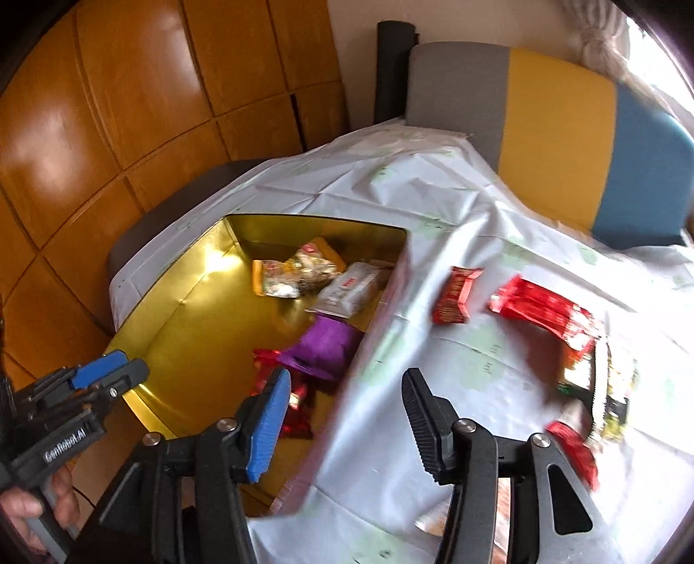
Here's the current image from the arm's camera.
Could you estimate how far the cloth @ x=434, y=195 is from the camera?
0.382 metres
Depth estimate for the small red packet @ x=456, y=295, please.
0.245 metres
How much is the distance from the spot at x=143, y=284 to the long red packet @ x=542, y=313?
0.574 metres
